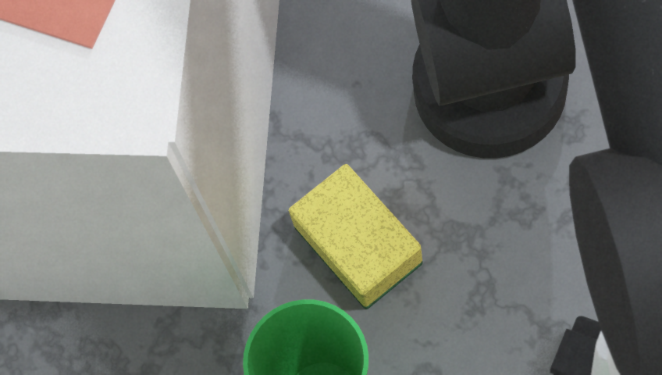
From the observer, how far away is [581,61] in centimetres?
111.6

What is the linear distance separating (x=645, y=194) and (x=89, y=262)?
1.834 ft

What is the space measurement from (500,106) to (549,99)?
3.7 cm

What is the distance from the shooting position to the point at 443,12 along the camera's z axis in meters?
0.977

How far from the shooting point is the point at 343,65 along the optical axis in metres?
1.134

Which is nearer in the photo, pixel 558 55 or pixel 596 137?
pixel 558 55

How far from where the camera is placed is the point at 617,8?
0.510 m

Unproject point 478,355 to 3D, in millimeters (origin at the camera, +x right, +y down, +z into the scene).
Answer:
(105, 120, 1043)

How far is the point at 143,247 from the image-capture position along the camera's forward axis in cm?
94.7

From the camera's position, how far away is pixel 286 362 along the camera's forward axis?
101.9 cm

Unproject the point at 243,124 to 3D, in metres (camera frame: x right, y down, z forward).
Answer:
(-0.061, -0.043, 1.008)

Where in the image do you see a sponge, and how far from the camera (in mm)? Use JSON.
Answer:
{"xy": [356, 236], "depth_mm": 1041}

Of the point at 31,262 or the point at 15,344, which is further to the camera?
the point at 15,344

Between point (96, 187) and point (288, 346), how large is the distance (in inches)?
8.58

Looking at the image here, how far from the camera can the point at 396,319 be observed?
1058mm

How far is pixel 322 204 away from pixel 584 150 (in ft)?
0.664

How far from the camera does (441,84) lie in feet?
3.243

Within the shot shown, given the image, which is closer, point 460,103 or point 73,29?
point 73,29
